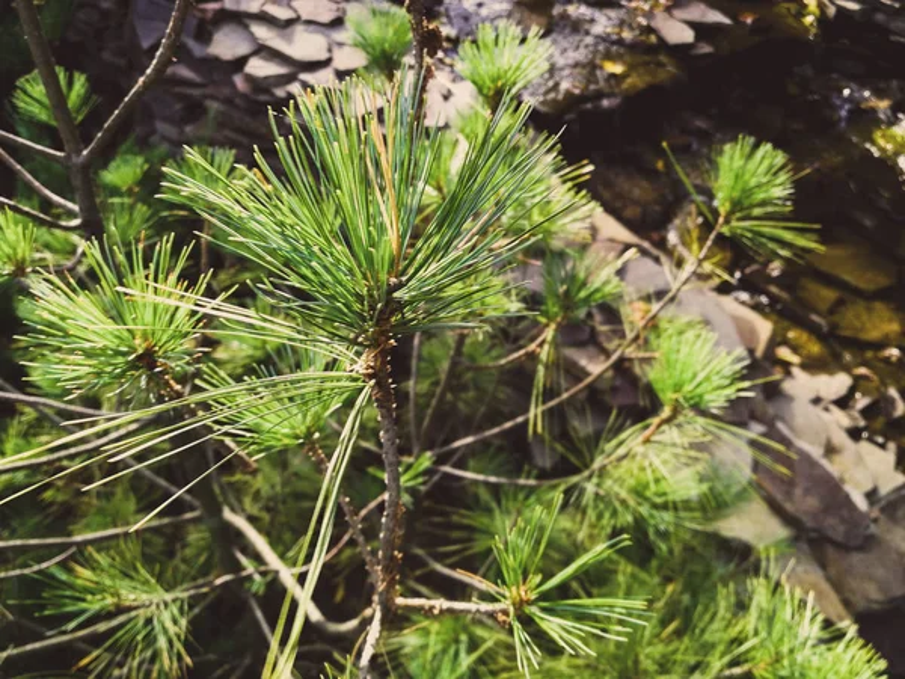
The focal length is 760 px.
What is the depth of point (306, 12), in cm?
130.1
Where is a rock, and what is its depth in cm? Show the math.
Pixel: (810, 494)
Opposite edges: (754, 444), (863, 542)
Span in the image = sqrt((863 - 754)^2 + (542 - 444)^2) = 147 px
True span ≈ 21.2 cm
Depth = focal length * true span / span in the image = 760 * 21.2 / 147 = 109.6 cm
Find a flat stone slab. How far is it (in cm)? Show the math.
Pixel: (293, 43)
Opposite edges: (249, 27), (329, 55)
Span in the image = sqrt((329 - 249)^2 + (55 - 27)^2) = 85 px
True span ≈ 14.1 cm
Depth = focal length * true span / span in the image = 760 * 14.1 / 85 = 126.1 cm
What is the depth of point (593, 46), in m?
1.418
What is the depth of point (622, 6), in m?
1.466
